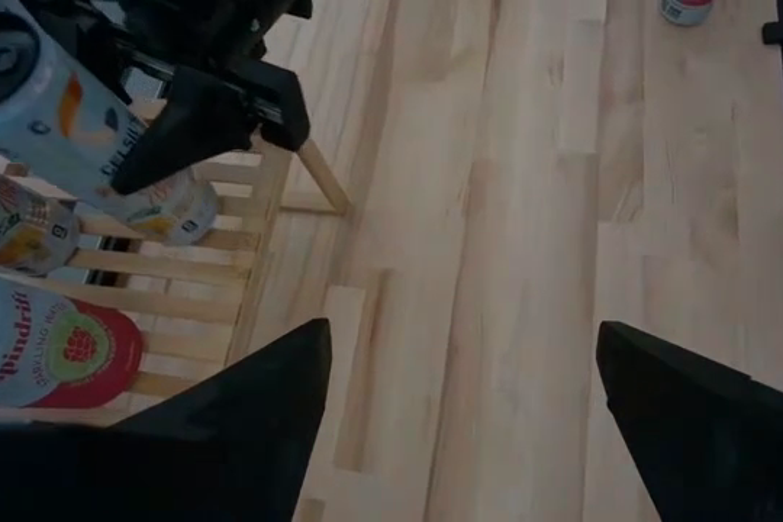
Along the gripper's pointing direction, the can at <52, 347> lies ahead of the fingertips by 0.12 m.
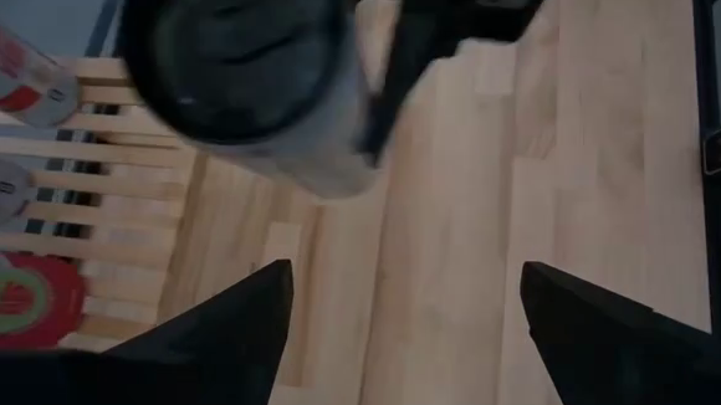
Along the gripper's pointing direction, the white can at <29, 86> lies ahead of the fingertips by 0.23 m.
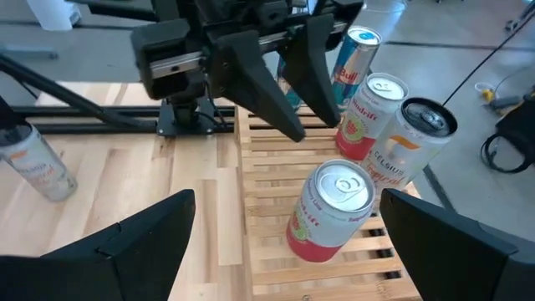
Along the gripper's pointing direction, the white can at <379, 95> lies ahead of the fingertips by 0.24 m.
